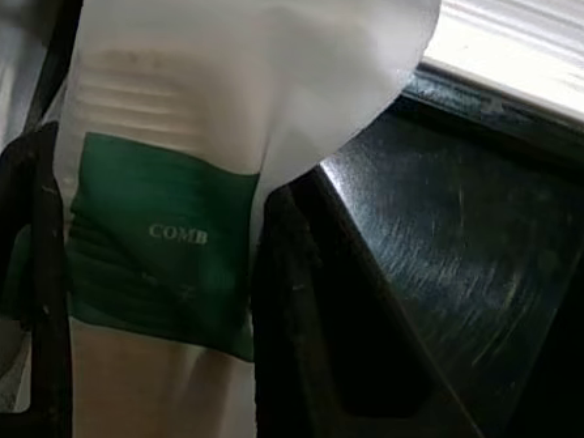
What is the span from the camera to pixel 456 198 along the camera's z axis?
243 millimetres

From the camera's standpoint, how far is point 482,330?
24.7 centimetres

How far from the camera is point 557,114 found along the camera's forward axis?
0.645ft

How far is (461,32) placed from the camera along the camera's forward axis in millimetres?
194

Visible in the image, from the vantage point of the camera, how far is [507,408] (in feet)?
0.815

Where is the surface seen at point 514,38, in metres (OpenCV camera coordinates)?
(0.046, -0.039, 0.196)

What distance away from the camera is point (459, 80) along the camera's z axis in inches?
7.62

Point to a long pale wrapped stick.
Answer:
[163, 262]

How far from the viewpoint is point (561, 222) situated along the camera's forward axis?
246mm

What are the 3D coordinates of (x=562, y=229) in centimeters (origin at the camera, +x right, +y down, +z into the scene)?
(6.9, 0.2, 24.6)

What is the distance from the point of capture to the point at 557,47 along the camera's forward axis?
0.198m
